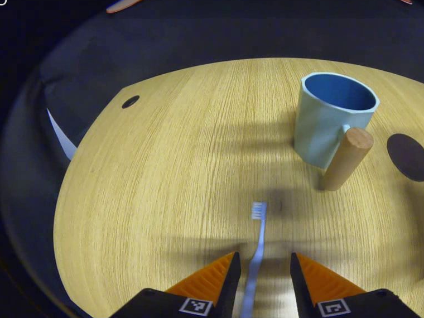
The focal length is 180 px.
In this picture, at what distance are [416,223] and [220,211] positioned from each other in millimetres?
230

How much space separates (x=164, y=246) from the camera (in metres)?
0.167

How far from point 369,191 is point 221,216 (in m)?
0.161

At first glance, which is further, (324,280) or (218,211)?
(218,211)

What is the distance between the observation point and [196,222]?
0.172 metres

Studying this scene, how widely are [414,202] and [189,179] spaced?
0.912ft

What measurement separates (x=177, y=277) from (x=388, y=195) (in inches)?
9.88

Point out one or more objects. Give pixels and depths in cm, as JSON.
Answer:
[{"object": "slim white-blue toothbrush", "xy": [255, 265], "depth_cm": 12.8}]

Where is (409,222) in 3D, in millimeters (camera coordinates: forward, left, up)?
(89, -208, -74)

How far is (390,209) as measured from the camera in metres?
0.109

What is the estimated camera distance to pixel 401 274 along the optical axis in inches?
2.36

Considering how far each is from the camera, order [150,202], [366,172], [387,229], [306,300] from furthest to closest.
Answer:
[150,202] > [366,172] > [387,229] > [306,300]

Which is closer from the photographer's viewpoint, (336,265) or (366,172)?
(336,265)

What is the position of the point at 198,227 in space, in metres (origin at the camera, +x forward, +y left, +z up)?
(0.168, 0.016, -0.075)

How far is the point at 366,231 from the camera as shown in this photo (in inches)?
4.27

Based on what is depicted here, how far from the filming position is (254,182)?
0.584 ft

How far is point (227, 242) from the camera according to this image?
0.489ft

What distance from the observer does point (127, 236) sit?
0.185m
